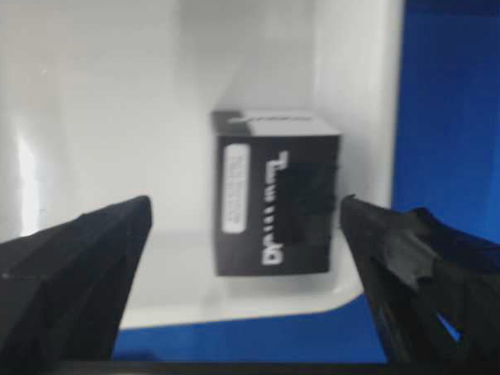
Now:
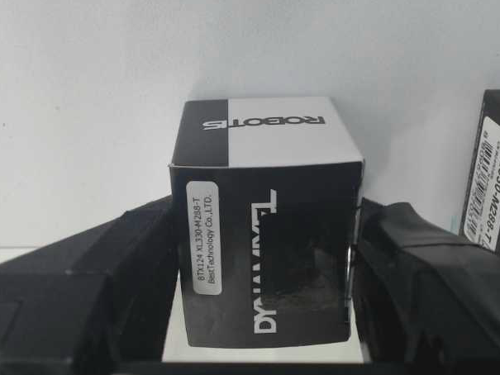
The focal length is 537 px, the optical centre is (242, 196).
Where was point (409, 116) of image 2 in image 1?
out of view
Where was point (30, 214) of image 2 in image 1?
out of view
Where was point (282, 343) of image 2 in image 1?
moved
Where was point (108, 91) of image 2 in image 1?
out of view
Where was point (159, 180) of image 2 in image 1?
out of view
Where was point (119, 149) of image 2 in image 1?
out of view
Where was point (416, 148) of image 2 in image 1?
out of view
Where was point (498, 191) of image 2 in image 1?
out of view
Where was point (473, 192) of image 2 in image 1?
out of view
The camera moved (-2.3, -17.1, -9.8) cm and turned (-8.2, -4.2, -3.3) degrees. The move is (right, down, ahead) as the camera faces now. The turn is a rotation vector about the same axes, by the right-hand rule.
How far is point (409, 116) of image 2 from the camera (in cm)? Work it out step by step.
Same point in image 1: out of view, so can't triangulate
Depth: about 18.2 cm
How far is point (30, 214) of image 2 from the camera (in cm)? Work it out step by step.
Same point in image 1: out of view, so can't triangulate
Depth: about 20.1 cm
